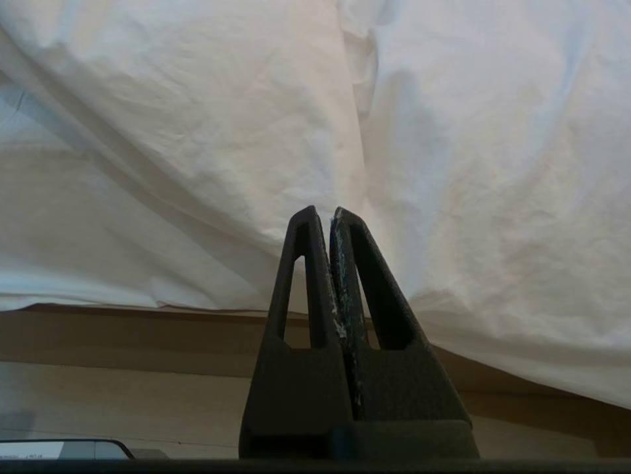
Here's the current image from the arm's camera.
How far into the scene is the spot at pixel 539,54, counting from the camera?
Somewhere near 364 millimetres.

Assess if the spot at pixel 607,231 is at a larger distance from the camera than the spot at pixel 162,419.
No

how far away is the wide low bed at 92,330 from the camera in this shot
679 millimetres from the camera.

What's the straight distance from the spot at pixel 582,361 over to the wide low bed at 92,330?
They're about 681 millimetres apart.

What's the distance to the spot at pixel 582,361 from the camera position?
Looks like 414 millimetres.

